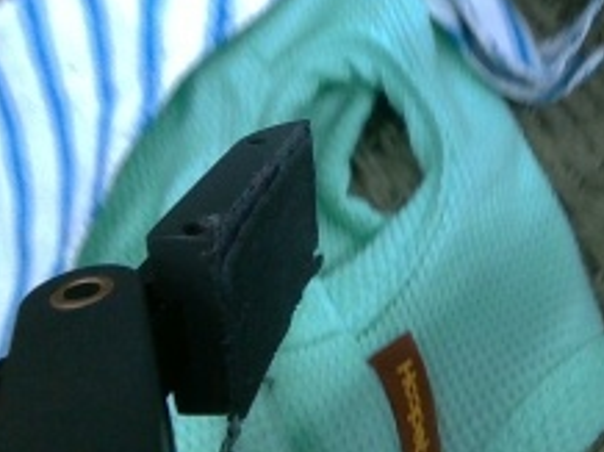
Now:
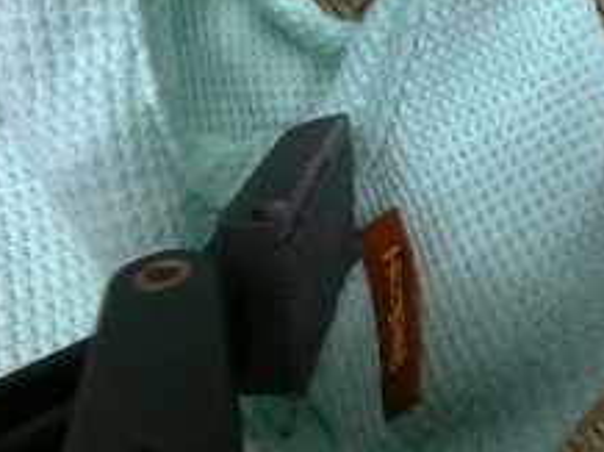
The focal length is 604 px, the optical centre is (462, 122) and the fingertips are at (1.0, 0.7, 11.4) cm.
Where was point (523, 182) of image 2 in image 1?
[508, 315]
